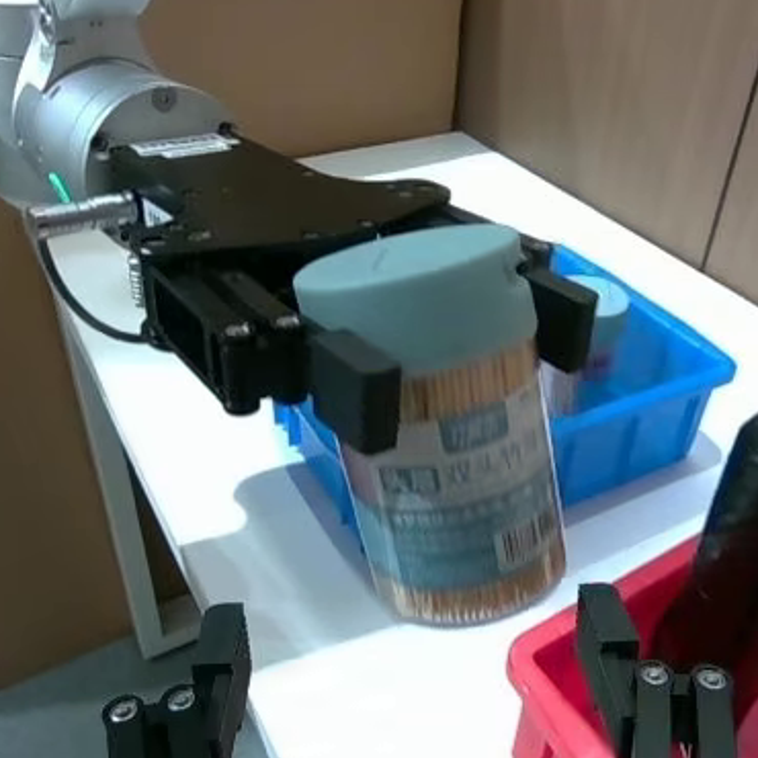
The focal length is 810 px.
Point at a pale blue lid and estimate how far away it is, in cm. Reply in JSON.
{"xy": [441, 298], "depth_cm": 15.2}
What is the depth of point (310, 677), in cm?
37.1
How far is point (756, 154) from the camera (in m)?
0.628
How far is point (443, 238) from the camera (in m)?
0.173
